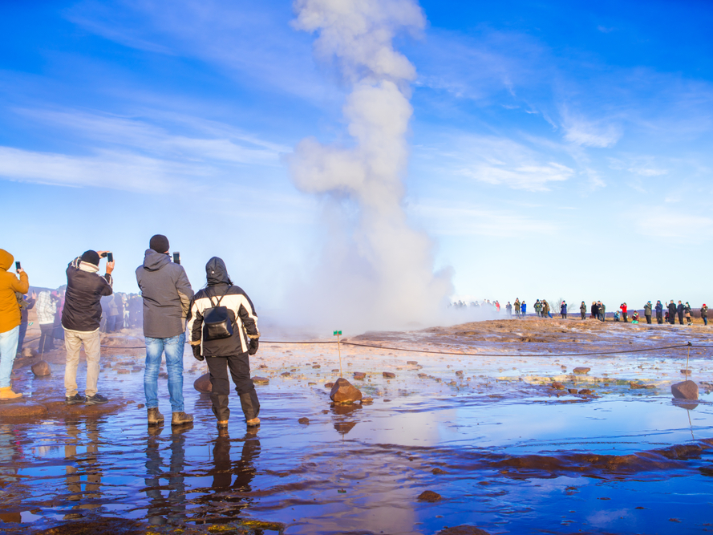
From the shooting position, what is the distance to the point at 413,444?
17.5ft

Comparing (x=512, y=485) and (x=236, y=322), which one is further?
(x=236, y=322)

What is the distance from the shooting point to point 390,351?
67.1 ft

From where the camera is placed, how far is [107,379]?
11570 mm

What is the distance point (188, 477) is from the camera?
4187 mm

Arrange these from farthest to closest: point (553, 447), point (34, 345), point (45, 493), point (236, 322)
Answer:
point (34, 345), point (236, 322), point (553, 447), point (45, 493)

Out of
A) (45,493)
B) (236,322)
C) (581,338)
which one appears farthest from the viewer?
(581,338)

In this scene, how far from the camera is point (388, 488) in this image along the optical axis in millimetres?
3941

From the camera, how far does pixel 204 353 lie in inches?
249

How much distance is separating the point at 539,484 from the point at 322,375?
28.3 ft

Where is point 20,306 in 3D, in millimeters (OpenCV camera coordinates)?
(-5742, 676, 8563)

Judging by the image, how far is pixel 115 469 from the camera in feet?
14.5

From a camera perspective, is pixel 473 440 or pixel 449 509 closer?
pixel 449 509

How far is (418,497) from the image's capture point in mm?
3729

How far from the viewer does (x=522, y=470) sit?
4452mm

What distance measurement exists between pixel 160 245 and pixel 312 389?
441 centimetres

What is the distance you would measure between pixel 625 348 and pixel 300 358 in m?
15.2

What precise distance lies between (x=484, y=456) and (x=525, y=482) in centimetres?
77

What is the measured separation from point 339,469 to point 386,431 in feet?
5.31

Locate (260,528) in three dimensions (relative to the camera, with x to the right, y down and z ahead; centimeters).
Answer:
(-61, 164, 316)

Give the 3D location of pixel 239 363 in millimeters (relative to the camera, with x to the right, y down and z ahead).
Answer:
(-1476, 1217, 6324)

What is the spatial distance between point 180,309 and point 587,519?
17.4 ft

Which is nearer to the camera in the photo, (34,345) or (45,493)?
(45,493)
